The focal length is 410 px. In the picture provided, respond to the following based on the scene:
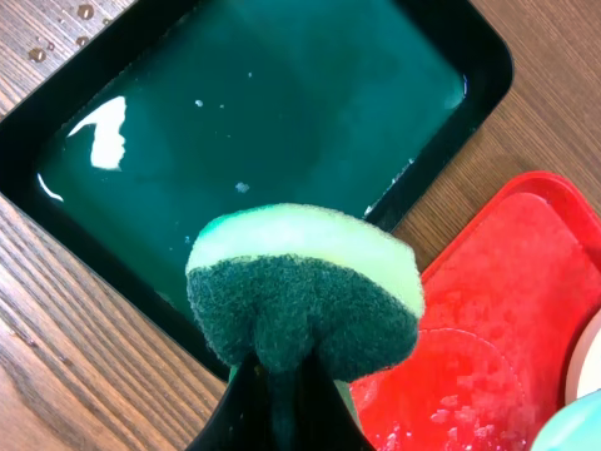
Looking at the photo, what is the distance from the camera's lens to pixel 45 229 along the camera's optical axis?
192mm

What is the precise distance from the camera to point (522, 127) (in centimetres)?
31.6

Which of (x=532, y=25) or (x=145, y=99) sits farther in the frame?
(x=532, y=25)

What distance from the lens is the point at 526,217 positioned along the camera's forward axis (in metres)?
0.310

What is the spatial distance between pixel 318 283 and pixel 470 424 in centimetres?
27.8

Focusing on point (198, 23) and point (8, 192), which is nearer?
point (8, 192)

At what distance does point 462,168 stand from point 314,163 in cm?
11.4

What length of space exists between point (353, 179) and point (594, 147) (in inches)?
8.37

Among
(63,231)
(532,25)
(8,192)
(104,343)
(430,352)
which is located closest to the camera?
(8,192)

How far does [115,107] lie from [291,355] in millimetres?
209

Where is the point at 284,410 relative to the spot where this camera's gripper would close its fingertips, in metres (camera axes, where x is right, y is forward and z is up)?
(0.001, -0.014, -0.003)

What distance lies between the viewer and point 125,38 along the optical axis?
0.217m

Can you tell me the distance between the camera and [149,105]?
241mm

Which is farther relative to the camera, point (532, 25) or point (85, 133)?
point (532, 25)

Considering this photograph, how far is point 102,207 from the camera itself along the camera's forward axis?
0.762ft

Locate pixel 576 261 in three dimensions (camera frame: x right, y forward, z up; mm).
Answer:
(214, 322, -28)

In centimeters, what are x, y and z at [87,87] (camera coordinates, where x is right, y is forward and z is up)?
(-11.8, 21.9, 7.7)

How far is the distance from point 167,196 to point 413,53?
19.5 centimetres

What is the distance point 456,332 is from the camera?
0.959 ft

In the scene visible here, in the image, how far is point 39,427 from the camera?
0.728 ft

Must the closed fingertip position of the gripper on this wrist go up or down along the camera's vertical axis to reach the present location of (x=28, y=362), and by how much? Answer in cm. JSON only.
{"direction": "down", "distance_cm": 4.3}

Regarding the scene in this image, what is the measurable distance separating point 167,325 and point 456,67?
0.849 ft

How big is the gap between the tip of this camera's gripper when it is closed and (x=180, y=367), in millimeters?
172

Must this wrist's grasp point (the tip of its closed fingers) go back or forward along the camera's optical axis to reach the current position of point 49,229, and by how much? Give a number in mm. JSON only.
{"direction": "forward", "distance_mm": 100}

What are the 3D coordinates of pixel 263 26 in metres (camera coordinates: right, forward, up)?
(-0.024, 0.261, 0.128)

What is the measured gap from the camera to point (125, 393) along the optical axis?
9.24 inches

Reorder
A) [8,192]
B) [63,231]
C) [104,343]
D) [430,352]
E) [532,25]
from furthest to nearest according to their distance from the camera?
[532,25]
[430,352]
[104,343]
[63,231]
[8,192]
